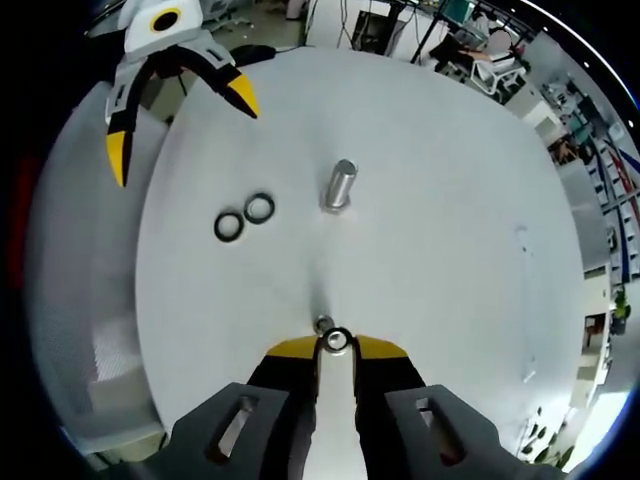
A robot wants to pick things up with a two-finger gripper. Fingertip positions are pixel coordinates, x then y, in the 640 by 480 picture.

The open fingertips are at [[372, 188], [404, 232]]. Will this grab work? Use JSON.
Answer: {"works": false, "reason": "misses"}

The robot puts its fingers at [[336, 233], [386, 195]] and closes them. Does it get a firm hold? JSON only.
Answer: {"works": false, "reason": "misses"}

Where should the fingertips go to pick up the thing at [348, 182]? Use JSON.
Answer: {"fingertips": [[325, 165], [354, 209]]}

